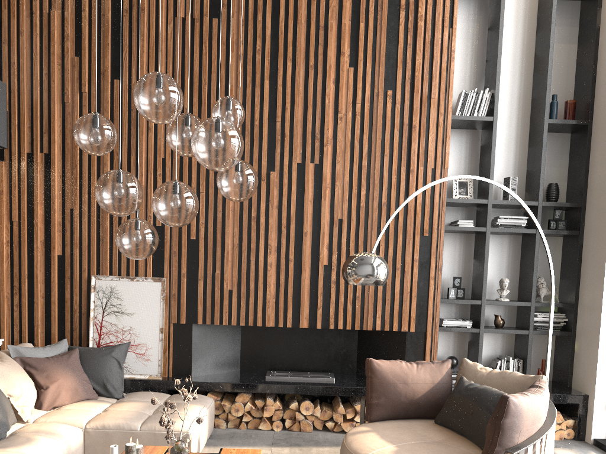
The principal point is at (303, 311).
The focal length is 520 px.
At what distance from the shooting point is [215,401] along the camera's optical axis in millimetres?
5098

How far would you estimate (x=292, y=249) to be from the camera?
5.08 m

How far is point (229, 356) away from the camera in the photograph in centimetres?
554

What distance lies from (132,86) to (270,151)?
1442mm

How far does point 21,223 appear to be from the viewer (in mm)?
5077

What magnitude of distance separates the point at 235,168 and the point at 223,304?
2.39 metres

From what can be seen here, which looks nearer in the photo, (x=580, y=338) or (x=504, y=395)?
(x=504, y=395)

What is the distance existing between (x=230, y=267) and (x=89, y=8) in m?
2.78

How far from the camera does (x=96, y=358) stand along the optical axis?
15.3 feet

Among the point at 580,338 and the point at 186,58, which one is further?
the point at 580,338

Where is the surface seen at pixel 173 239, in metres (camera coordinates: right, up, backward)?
(-1.28, 0.70, -5.09)

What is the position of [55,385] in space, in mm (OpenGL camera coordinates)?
(-2028, -612, -4252)

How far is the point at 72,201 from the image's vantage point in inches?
199

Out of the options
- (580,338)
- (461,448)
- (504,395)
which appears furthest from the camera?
(580,338)

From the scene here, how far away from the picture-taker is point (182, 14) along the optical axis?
491cm

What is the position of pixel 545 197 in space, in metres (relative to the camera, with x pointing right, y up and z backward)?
(2.54, 1.19, -5.42)

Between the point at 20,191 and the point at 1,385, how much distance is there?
2188mm

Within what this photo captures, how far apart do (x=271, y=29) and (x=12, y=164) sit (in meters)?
2.81

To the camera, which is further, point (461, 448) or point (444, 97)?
point (444, 97)

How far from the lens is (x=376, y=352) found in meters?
5.47

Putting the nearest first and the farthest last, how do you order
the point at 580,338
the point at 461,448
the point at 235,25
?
the point at 461,448, the point at 235,25, the point at 580,338

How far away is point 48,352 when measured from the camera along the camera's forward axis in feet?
14.9

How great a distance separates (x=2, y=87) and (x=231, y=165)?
3.85 meters
